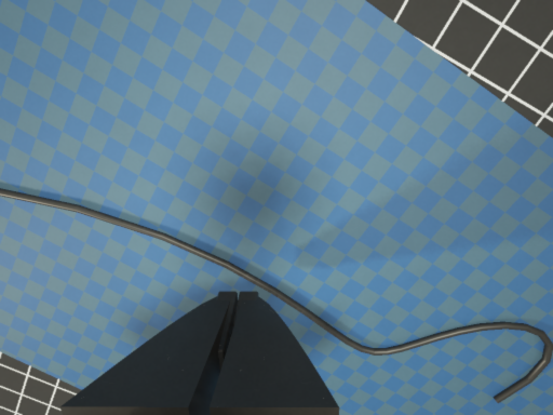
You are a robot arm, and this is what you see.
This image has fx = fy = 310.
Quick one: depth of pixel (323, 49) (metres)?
~0.112 metres

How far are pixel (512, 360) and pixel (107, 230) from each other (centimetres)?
~20.1 centimetres

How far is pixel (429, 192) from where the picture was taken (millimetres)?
~127 millimetres

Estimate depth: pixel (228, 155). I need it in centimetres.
~12.6 centimetres

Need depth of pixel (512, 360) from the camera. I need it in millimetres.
~152 millimetres

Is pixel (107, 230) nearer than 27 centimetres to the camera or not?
yes

